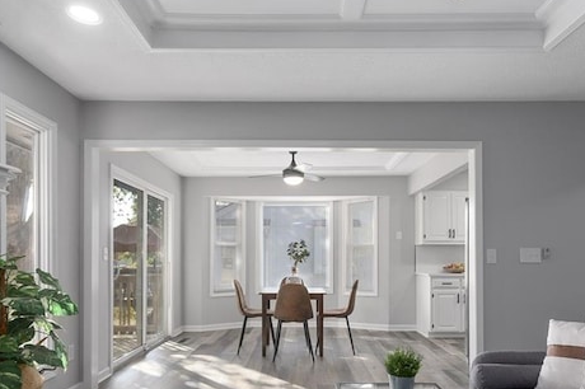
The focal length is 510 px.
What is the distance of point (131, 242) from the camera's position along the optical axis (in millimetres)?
5640

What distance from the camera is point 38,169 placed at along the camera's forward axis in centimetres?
375

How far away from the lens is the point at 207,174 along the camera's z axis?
7651mm

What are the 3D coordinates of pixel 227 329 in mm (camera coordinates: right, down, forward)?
(-975, 2021, 7570)

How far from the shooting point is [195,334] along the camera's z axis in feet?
23.3

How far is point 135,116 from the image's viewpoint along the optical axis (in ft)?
14.3

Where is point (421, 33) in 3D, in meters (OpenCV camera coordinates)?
(0.79, -0.98, 3.18)

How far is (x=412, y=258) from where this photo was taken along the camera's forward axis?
774 centimetres

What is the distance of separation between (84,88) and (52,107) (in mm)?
300

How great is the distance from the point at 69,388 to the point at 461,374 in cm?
343

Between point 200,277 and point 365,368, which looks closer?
point 365,368

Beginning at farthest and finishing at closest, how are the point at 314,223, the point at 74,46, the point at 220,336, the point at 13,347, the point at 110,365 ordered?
the point at 314,223 > the point at 220,336 > the point at 110,365 > the point at 74,46 > the point at 13,347

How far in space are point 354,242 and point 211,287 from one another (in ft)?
7.65

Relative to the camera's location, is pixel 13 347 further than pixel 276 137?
No

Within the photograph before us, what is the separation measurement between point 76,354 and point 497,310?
3.42m

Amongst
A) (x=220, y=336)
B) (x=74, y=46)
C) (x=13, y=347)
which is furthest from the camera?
(x=220, y=336)

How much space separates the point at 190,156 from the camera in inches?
255

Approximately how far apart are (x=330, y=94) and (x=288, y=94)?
0.33 metres

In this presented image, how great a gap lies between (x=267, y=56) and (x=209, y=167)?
4.04 meters

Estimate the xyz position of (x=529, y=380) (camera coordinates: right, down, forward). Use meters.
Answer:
(1.23, 0.97, 2.59)

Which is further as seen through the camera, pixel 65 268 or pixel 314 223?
pixel 314 223

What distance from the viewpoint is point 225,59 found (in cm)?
337

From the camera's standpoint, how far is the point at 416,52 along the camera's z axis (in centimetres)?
324
